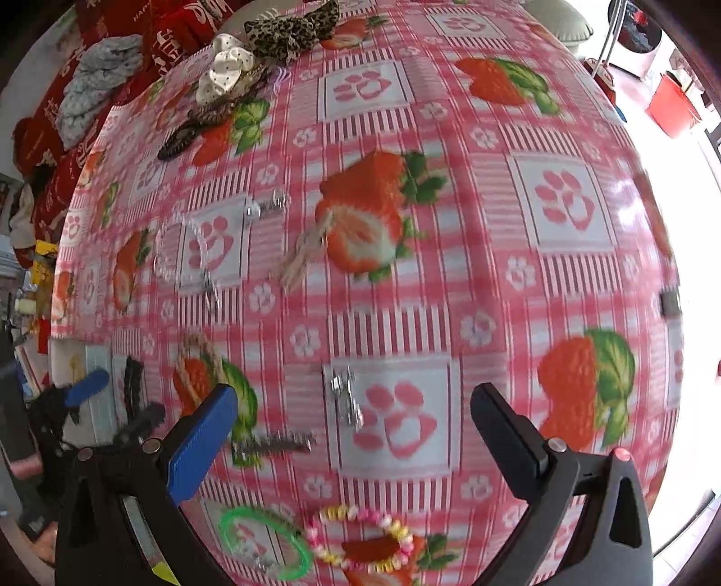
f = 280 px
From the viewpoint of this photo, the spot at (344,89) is 17.5 centimetres away.
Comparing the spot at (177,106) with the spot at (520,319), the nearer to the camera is the spot at (520,319).
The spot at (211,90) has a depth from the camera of 19.3 centimetres.
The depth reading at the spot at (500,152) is 14.0 centimetres.
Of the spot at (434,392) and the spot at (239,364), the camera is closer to the spot at (434,392).
